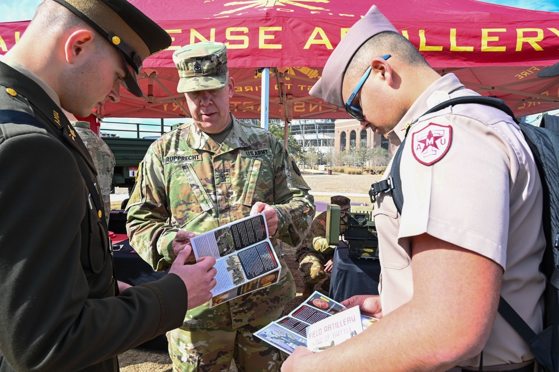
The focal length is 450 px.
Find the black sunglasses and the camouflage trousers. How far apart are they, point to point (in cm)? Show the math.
Black sunglasses: pixel (356, 108), depth ≈ 102.5 cm
Camouflage trousers: pixel (225, 348), depth ≈ 146.3 cm
Gap across the image ≈ 79.0 cm
Depth gap = 146.3 - 102.5 = 43.8 cm
Distance = √(gap across the image² + depth gap²) = √(79.0² + 43.8²) = 90.3 cm
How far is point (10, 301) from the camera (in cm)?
67.7
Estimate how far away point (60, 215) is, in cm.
70.9
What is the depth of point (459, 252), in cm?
68.4
